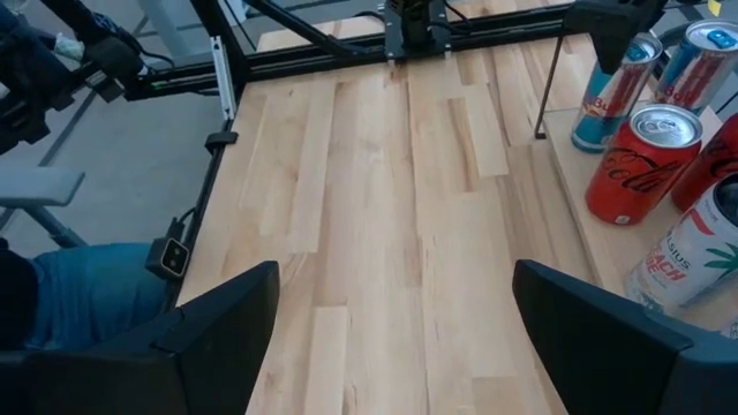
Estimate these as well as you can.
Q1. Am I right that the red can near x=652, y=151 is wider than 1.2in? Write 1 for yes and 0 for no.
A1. 1

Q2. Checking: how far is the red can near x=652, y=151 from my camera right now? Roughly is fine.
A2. 32cm

